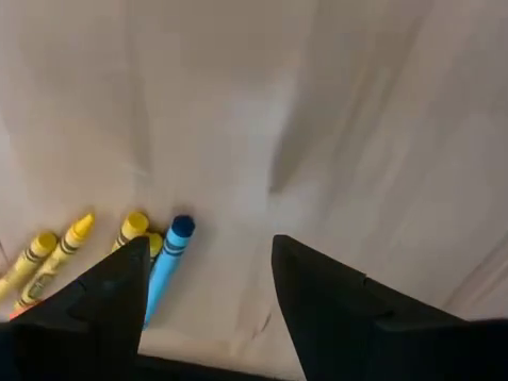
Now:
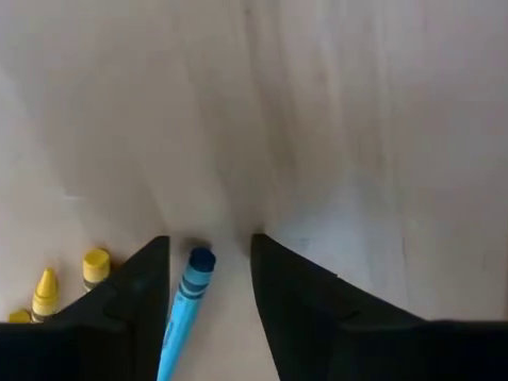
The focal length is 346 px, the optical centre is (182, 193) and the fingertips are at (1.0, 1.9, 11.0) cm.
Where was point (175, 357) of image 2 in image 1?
[159, 294]
